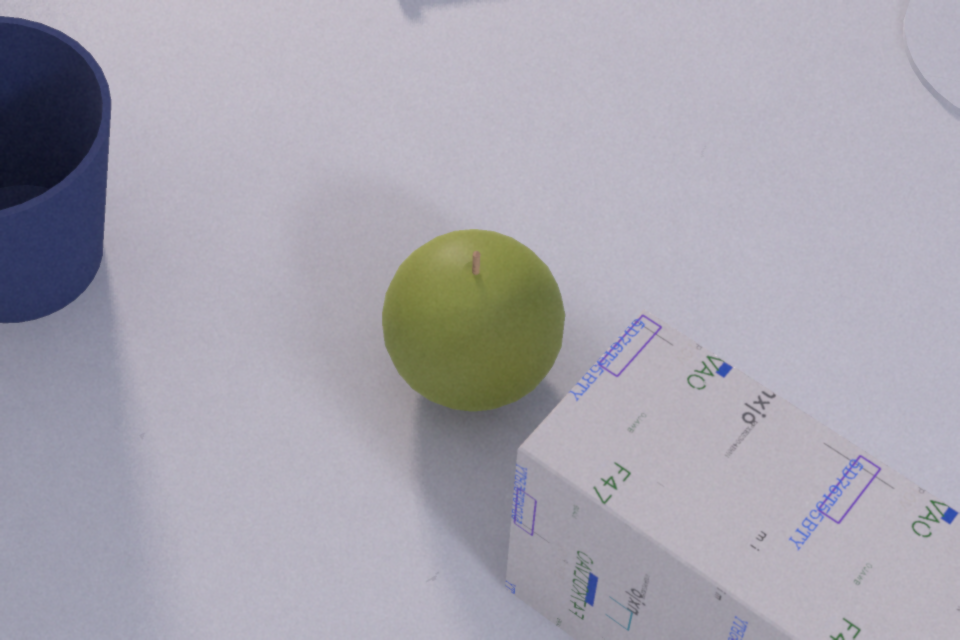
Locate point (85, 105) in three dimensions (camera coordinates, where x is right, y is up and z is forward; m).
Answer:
(-0.139, 0.076, 0.668)

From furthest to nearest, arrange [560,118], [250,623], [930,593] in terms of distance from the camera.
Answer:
[560,118], [250,623], [930,593]

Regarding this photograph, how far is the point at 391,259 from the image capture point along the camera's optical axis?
70.7cm

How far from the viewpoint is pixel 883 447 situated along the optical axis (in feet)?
2.190

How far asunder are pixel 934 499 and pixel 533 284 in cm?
15.8

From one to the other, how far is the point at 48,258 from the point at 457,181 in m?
0.163

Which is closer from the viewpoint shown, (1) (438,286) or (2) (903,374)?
(1) (438,286)

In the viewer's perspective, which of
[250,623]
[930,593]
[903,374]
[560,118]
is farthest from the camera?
[560,118]

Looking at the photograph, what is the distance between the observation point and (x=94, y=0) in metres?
0.775

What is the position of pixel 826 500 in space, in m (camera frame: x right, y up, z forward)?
(0.100, -0.052, 0.547)

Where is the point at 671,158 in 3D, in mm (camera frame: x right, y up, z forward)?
(75, 63, 737)

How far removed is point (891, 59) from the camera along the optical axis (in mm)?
769

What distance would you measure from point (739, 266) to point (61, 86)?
0.257 metres

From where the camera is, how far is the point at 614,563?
1.851ft

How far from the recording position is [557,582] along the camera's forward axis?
1.971 ft

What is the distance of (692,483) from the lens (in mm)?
549

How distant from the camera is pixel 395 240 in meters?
0.712

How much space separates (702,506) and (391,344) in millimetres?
145

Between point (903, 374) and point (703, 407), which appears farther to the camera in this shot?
point (903, 374)

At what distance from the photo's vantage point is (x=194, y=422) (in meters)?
0.665

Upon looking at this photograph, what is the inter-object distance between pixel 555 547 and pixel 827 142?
9.50 inches

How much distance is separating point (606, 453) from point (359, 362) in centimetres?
15.3
